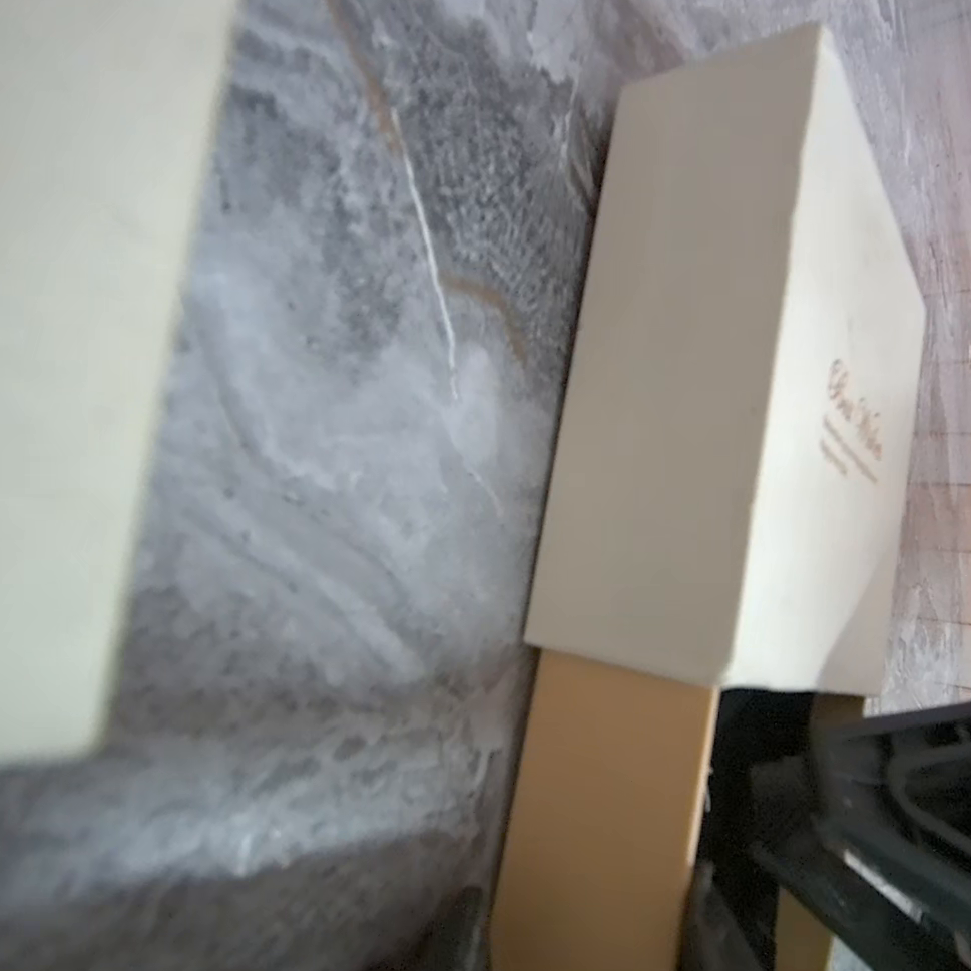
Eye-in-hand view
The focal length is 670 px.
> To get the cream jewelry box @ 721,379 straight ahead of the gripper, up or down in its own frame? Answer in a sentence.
In the gripper's own frame, the vertical direction toward the cream jewelry box @ 721,379 is up.
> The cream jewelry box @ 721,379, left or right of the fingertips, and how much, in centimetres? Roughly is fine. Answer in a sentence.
Measured sideways from the fingers, the position of the cream jewelry box @ 721,379 is 2 cm right.
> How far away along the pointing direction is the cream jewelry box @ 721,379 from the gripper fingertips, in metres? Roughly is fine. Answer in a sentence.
Along the gripper's pointing direction, the cream jewelry box @ 721,379 lies ahead of the fingertips by 0.03 m.
